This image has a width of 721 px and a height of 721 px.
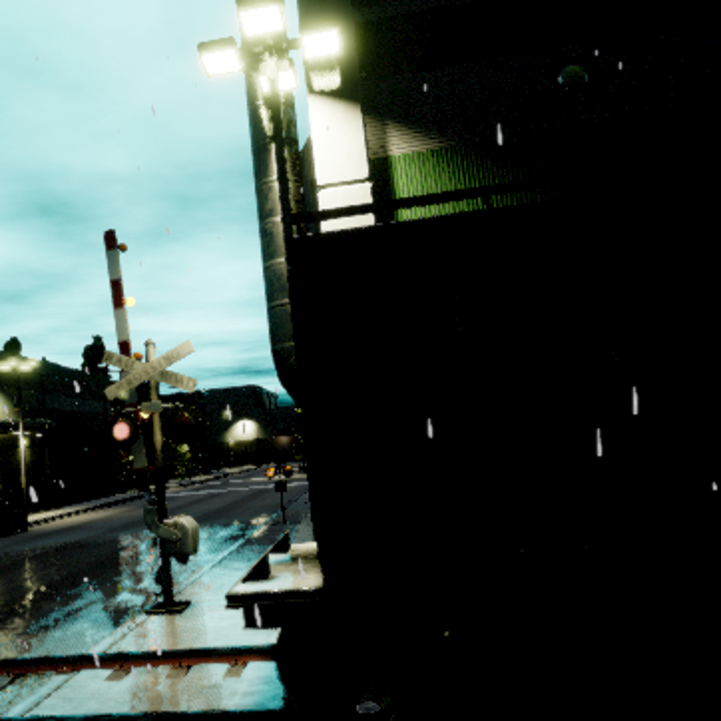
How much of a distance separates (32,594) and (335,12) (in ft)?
49.4

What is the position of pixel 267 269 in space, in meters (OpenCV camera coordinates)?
(-1.92, -1.79, 12.56)

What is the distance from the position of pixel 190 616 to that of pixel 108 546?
1396 cm

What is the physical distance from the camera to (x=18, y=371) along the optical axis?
3829 centimetres

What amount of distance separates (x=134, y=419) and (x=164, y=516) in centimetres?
195

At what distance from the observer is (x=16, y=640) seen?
36.4 ft

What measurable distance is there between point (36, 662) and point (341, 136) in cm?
995

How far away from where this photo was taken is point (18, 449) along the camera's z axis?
40748mm

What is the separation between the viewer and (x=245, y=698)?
7.21 metres

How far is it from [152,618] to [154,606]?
54 centimetres

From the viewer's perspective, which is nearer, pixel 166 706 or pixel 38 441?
pixel 166 706

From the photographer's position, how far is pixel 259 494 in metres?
43.5

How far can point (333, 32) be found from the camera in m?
11.0

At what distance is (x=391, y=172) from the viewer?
38.9 feet

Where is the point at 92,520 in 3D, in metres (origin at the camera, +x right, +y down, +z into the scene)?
(-15.45, 9.18, 34.54)

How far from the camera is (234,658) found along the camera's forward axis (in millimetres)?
8340

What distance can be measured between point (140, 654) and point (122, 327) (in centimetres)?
629

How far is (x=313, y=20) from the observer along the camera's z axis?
39.4ft

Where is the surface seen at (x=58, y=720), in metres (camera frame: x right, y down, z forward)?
(-3.24, 3.84, 6.34)
